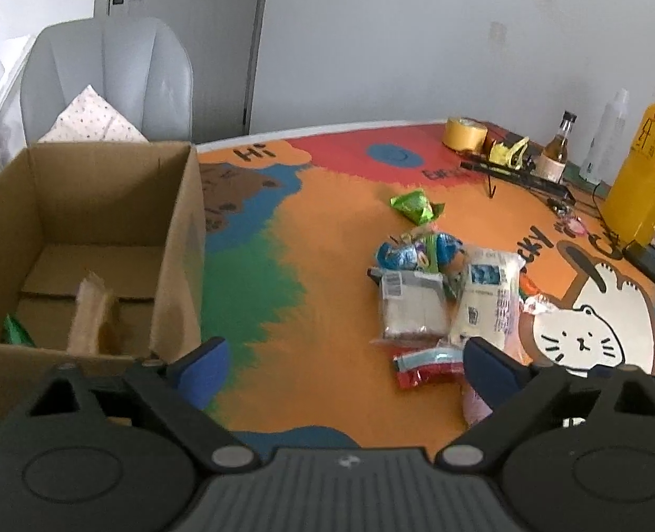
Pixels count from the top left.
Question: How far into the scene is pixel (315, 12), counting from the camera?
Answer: around 145.3 cm

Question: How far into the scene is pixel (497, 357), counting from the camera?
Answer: around 11.5 cm

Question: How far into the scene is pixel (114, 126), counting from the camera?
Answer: around 85.0 cm

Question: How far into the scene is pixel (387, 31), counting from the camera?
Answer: around 121.1 cm

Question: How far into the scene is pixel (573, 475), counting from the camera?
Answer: around 4.9 cm

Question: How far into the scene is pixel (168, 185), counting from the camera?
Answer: around 29.9 cm

